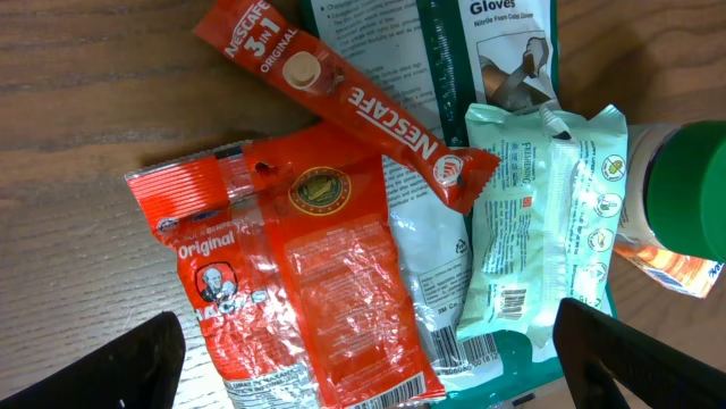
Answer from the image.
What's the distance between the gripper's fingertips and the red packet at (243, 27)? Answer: 145 mm
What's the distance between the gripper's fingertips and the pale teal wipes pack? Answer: 135 mm
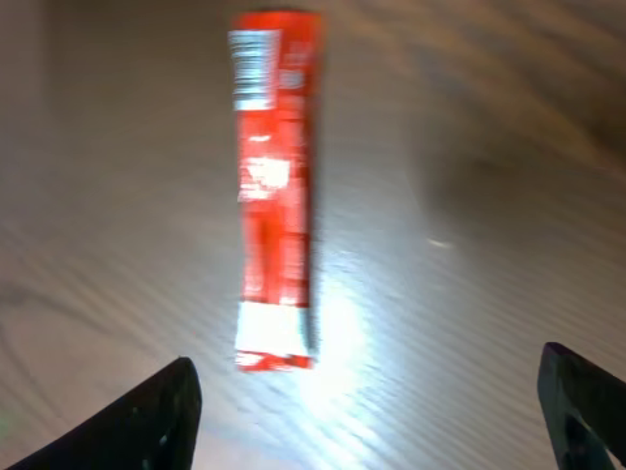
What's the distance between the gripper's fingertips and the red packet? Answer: 139 mm
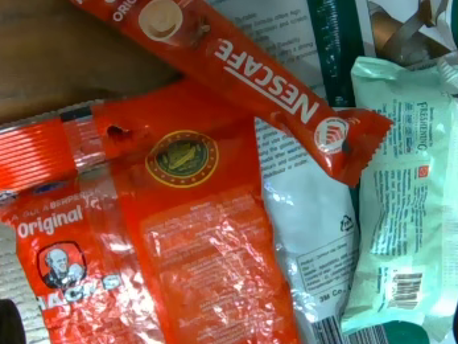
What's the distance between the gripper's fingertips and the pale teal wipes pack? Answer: 135 mm
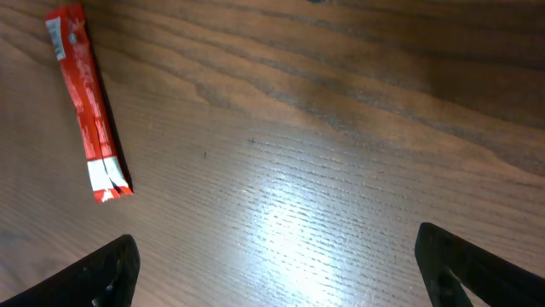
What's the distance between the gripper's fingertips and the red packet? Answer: 234 mm
